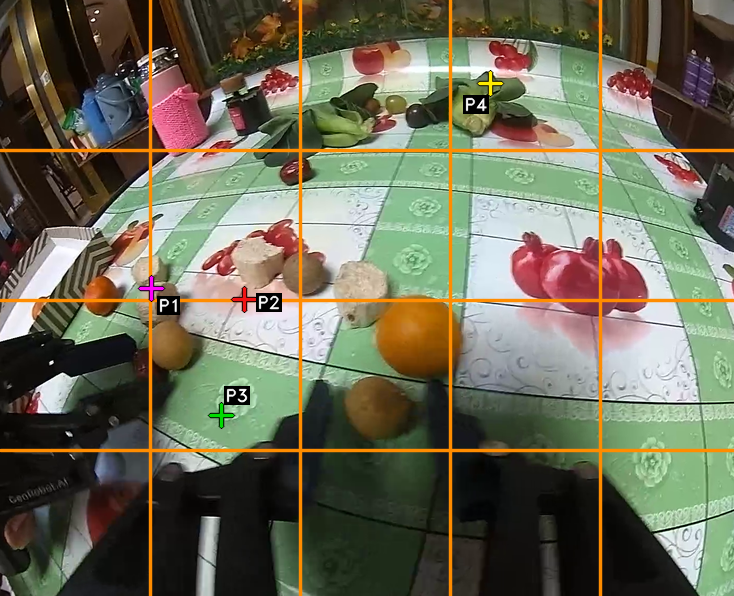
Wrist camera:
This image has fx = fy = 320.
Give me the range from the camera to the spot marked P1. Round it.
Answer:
16 cm
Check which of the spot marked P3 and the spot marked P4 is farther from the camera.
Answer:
the spot marked P4
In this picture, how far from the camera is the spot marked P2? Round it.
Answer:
18 cm
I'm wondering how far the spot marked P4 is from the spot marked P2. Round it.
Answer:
32 cm
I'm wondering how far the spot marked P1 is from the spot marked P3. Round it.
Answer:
9 cm
